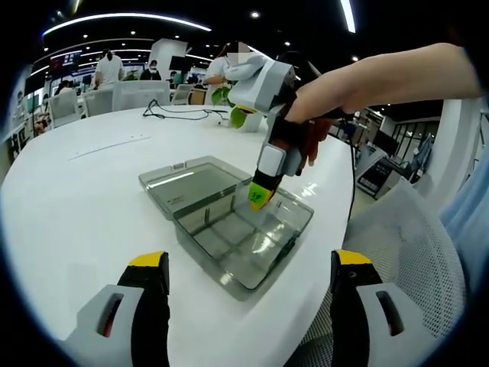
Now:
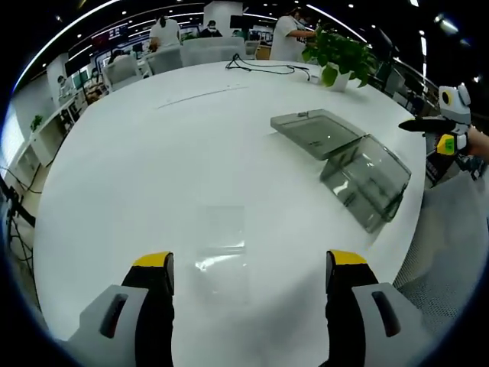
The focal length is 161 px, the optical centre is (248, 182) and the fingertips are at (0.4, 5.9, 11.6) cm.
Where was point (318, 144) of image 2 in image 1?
[178, 200]
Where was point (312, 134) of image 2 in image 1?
[178, 189]
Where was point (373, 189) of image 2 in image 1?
[255, 243]
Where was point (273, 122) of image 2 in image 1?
[140, 180]
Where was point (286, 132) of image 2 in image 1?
[149, 191]
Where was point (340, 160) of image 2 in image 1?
[206, 216]
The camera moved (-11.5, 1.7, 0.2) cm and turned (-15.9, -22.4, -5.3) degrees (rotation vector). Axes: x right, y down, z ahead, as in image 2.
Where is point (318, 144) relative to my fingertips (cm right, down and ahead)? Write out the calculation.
Same point in image 1: (178, 200)
Lens distortion: too large to triangulate
Depth ≈ 22.2 cm
Right of the camera ≈ 10.5 cm
Down from the camera ≈ -5.8 cm
From the fingertips = (right, down, depth) − fingertips = (10.5, -5.8, 22.2) − (0.4, 5.9, 11.6) = (10.1, -11.7, 10.6) cm
If I closed now, would that point be between the fingertips? no
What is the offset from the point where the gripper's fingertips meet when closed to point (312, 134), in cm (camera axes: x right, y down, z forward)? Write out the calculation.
Same point in image 1: (178, 189)
Lens distortion: too large to triangulate
Depth ≈ 24.0 cm
Right of the camera ≈ 10.3 cm
Down from the camera ≈ -7.7 cm
From the fingertips = (right, down, depth) − fingertips = (10.3, -7.7, 24.0) − (0.4, 5.9, 11.6) = (9.9, -13.6, 12.4) cm
If I closed now, would that point be between the fingertips? no
